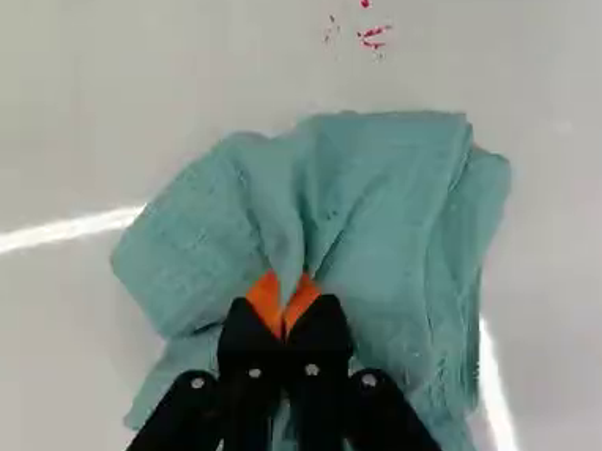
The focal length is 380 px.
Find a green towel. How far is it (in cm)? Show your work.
Pixel: (230, 219)
Edge pixels: (112, 257), (475, 297)
Size in pixels = √((475 − 112)² + (297 − 257)²) = 365 px
Actual size ≈ 20.5 cm
Depth = focal length × actual size / size in pixels = 380 × 20.5 / 365 = 21.3 cm
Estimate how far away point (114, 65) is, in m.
0.237
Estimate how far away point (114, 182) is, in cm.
22.9
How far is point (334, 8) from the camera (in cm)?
24.1
